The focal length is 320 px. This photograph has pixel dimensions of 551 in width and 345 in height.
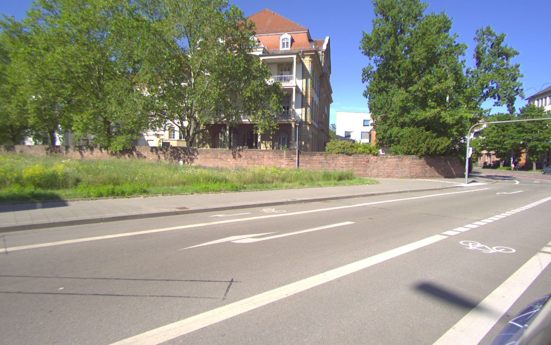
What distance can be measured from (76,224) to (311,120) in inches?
1463

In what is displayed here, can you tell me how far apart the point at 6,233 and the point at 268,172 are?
1292 cm

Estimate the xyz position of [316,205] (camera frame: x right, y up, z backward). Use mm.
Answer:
(1512, -1170, -11700)

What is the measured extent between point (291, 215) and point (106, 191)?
651 cm

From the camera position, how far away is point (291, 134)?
140 ft

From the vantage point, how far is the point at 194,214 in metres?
9.19

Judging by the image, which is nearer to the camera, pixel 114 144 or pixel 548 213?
pixel 548 213

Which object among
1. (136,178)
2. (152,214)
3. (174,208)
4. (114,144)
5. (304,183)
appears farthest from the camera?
(114,144)

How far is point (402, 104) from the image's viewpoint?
33.9m

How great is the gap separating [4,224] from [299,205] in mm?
8452

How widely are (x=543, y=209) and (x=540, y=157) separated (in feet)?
268

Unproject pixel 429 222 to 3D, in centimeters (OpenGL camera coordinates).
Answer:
(413, -129, -862)

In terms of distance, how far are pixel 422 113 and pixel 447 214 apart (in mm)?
24764

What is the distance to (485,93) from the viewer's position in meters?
32.7

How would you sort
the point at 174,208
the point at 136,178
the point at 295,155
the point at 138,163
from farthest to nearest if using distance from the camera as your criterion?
the point at 295,155 > the point at 138,163 > the point at 136,178 > the point at 174,208

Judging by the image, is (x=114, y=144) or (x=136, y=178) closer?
(x=136, y=178)

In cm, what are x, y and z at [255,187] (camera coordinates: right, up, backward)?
(-96, -68, -1517)

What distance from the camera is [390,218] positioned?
9.03m

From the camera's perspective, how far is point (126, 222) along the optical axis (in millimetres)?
7842

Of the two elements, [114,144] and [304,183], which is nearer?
[304,183]

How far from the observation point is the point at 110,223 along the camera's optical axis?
7.68 meters

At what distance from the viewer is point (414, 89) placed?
32.7 meters

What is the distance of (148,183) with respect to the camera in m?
13.0
